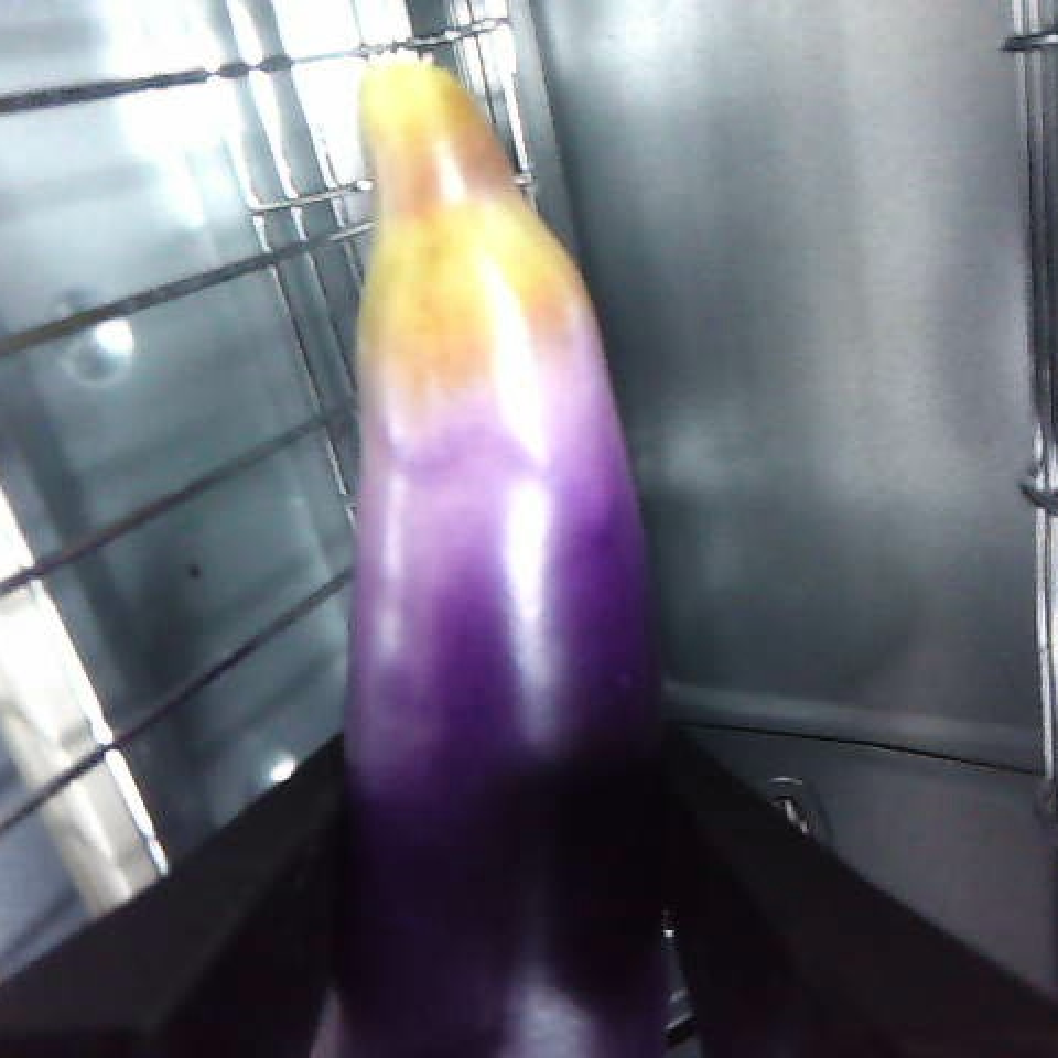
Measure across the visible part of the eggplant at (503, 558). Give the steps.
True size ≈ 2.8 cm
Opposite edges: (358, 558), (644, 558)
Size in the image = 644 - 358 = 286 px
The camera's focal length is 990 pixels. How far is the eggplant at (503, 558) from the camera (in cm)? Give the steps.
Distance from the camera = focal length * true size / size in the image = 990 * 2.8 / 286 = 9.7 cm
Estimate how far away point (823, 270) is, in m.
0.233
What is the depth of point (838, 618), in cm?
26.9
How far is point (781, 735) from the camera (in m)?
0.295
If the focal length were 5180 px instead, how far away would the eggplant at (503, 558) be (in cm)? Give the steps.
Distance from the camera = focal length * true size / size in the image = 5180 * 2.8 / 286 = 50.7 cm
